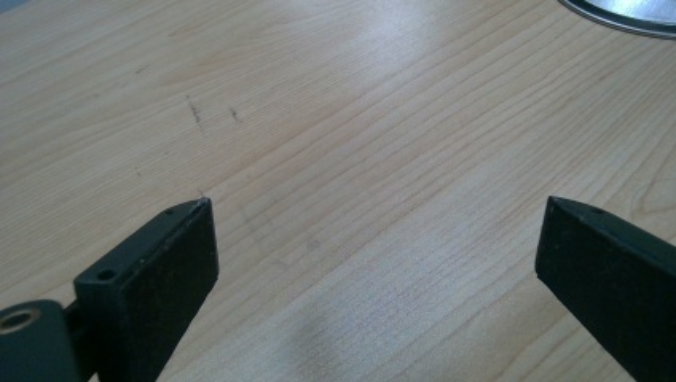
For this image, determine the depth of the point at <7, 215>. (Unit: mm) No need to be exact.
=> Roughly 195 millimetres.
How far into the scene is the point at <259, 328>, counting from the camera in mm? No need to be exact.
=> Maybe 140 millimetres.
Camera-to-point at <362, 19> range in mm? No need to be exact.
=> It's 235 millimetres away.
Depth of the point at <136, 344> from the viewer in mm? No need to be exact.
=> Close to 64 millimetres.
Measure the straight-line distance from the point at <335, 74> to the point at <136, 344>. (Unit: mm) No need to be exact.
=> About 182 millimetres.
